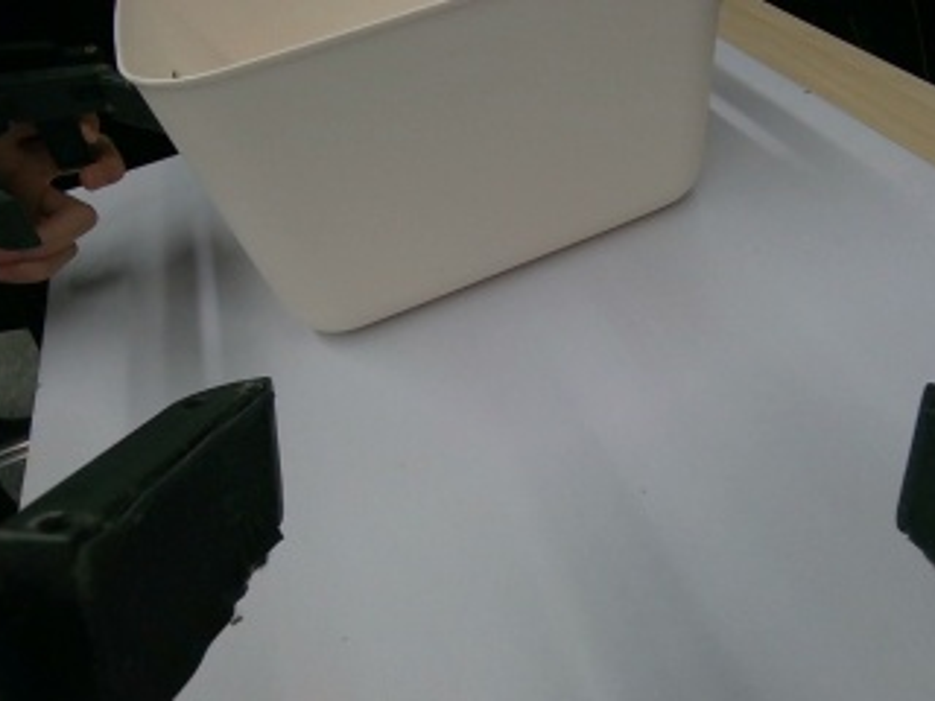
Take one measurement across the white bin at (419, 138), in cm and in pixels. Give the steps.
Actual size: about 24.4 cm
Edge pixels: (191, 165), (699, 165)
Size in pixels = 699 - 191 = 508 px
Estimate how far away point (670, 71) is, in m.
0.293
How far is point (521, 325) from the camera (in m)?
0.317
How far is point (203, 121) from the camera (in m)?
0.227
